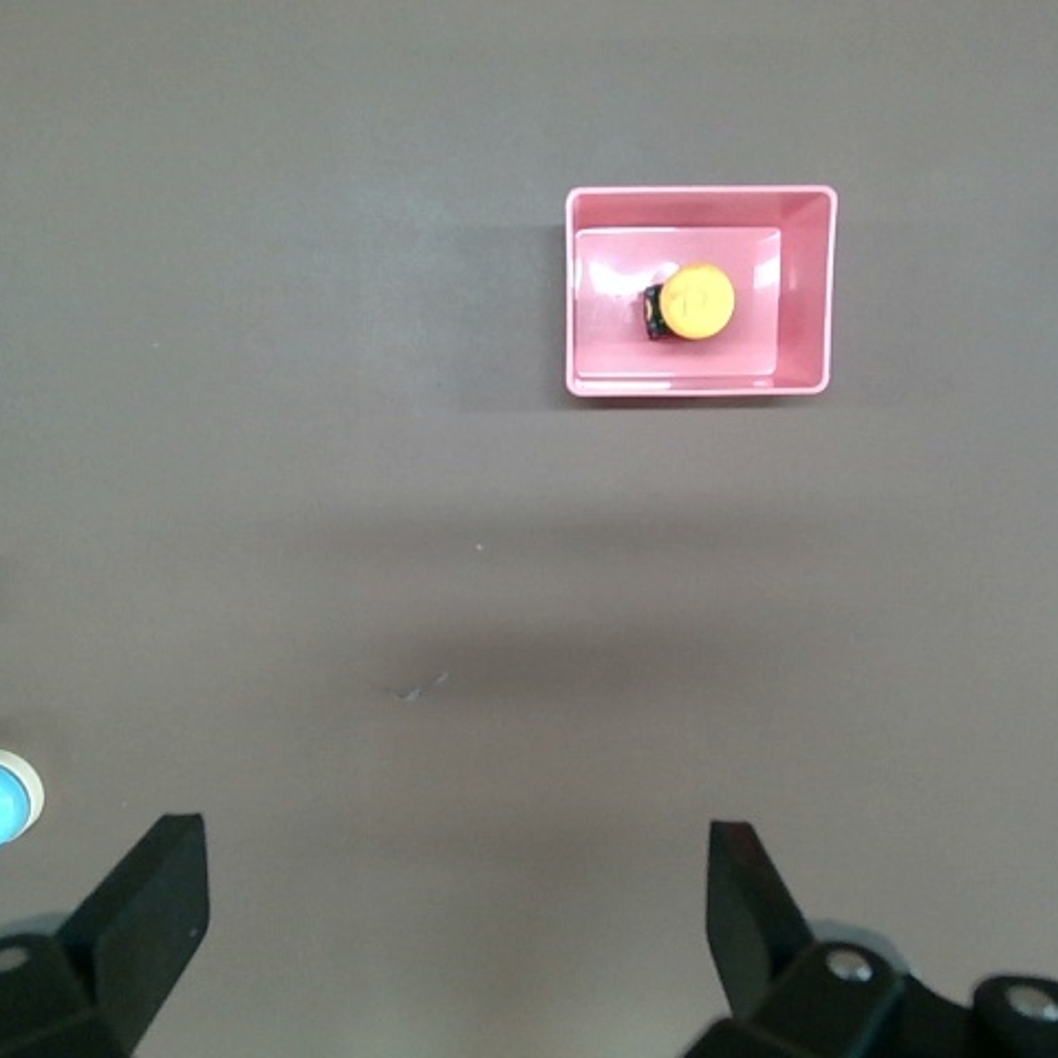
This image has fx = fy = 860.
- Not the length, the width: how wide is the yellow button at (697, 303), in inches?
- 1.6 in
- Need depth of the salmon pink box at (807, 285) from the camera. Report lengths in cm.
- 48.2 cm
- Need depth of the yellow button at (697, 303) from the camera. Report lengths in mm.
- 444 mm
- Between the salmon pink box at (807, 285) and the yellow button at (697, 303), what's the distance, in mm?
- 83 mm
